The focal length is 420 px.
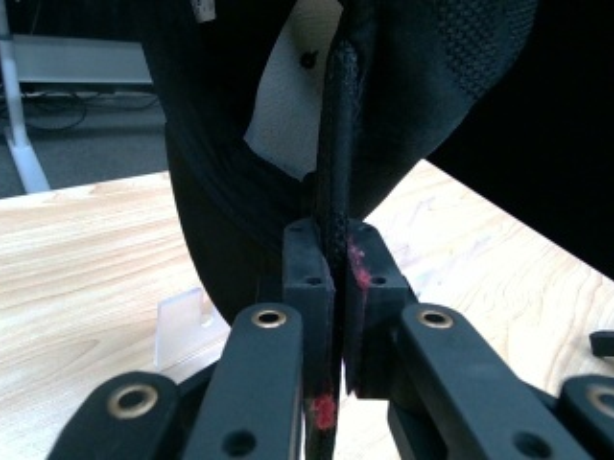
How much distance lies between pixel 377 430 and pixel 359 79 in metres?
0.25

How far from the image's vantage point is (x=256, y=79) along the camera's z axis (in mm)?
120

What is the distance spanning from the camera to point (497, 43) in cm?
8.8

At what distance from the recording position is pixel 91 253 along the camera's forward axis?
1.066 ft

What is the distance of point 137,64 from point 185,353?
1.71 metres

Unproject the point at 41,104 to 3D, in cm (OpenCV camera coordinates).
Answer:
(-113.4, -53.7, 171.1)

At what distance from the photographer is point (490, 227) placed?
0.54m

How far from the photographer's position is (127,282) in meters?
0.31

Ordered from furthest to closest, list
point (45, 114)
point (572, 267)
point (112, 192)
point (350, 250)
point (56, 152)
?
point (45, 114) > point (56, 152) > point (572, 267) > point (112, 192) > point (350, 250)

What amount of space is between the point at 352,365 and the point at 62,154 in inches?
66.71

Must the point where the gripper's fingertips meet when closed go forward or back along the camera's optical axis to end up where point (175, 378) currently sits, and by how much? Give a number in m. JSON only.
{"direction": "forward", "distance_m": 0.147}

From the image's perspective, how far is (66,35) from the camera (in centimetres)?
142.1

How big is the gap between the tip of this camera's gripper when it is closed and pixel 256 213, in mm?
36

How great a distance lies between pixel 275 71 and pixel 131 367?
222 mm

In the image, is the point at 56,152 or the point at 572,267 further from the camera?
the point at 56,152

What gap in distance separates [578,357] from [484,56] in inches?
15.63

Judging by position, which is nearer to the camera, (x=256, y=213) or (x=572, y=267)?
(x=256, y=213)

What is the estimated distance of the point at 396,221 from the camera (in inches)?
17.16

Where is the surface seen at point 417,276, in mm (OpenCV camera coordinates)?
(108, 46, 417)

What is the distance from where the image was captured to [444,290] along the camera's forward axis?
41.1cm

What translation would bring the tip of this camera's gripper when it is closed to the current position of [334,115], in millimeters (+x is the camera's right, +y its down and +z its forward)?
(2, -31, -27)

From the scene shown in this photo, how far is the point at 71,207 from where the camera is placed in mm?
361

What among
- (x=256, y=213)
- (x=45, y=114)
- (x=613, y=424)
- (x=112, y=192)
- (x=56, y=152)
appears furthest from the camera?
(x=45, y=114)

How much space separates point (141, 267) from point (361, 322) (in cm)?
28.7

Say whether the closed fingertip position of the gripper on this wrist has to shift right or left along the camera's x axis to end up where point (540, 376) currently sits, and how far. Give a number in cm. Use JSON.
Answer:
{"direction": "right", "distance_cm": 19.1}

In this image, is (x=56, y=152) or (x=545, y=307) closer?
(x=545, y=307)

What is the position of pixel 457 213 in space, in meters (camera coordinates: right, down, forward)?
(0.192, -0.021, 0.542)
